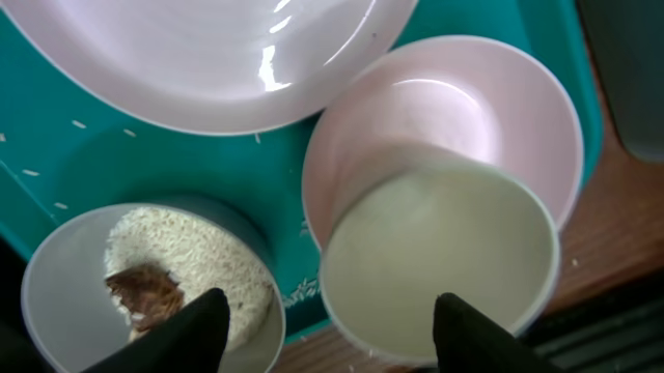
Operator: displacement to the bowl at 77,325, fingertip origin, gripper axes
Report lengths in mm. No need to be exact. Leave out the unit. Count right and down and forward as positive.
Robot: [-131, 68, 52]
